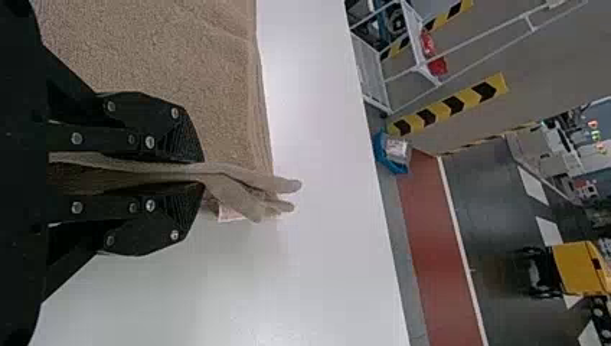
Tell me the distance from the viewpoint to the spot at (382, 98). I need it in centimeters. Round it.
The depth is 227 cm.
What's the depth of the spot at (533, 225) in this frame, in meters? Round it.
5.19 m from the camera.
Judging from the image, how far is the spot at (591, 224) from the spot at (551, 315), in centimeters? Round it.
Best guess: 1008 cm.
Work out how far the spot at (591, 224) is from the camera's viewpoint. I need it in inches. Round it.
It's about 444 in away.
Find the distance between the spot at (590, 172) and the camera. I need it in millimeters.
Maybe 10880 mm.
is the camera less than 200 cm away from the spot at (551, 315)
No
